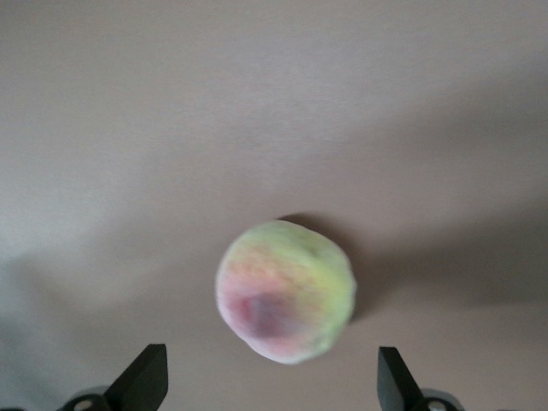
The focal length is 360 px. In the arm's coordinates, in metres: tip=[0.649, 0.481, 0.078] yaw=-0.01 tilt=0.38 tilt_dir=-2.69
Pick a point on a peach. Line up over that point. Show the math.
Peach: at (285, 280)
Going straight down, the gripper lands at: (287, 335)
Offset right in the image ≈ -0.003 m
Offset up in the image ≈ 0.027 m
Image right, in the arm's axes = (cos(yaw), sin(yaw)) = (cos(-0.01), sin(-0.01)) = (1.000, -0.010)
Image up, in the arm's axes = (-sin(yaw), cos(yaw)) = (0.010, 1.000)
Move = offset right × image right + offset up × image up = -0.003 × (1.000, -0.010) + 0.027 × (0.010, 1.000) = (-0.003, 0.027) m
Goal = tip + move = (0.649, 0.481) + (-0.003, 0.027) = (0.646, 0.508) m
Distance to move = √((-0.003)² + 0.027²) = 0.027 m
Lined up before moving (within 0.02 m)? 0.027 ≥ 0.02, so no
